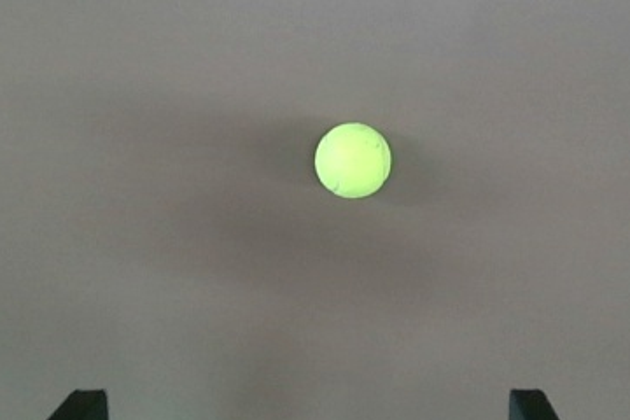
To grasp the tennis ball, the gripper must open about 6.4 centimetres.
